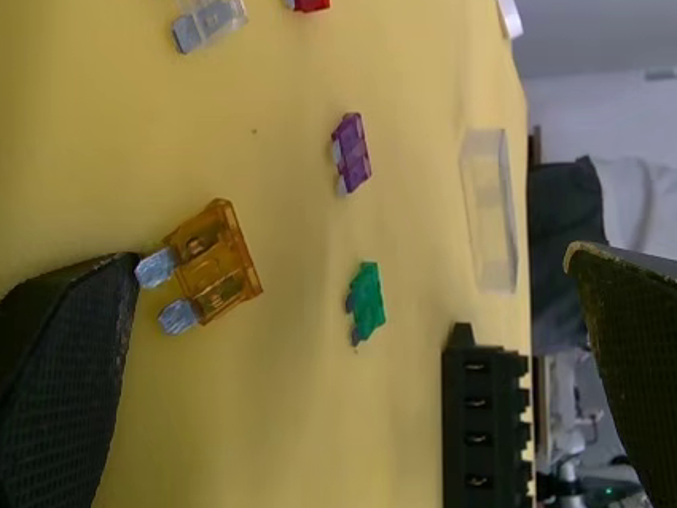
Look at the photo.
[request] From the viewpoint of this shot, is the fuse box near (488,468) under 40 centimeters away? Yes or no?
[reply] yes
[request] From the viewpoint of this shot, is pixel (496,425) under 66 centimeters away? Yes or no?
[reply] yes
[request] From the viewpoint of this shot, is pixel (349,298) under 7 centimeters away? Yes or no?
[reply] no
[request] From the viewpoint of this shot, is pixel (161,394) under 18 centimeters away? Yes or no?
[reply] yes
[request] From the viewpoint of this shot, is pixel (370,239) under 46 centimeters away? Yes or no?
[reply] yes
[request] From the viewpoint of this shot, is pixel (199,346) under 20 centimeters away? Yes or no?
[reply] yes
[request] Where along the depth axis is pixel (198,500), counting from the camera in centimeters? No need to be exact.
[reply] The camera is separated from pixel (198,500) by 11 centimeters.
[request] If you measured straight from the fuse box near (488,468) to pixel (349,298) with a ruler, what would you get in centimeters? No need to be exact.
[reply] Straight-line distance, the fuse box near (488,468) to pixel (349,298): 14 centimeters.
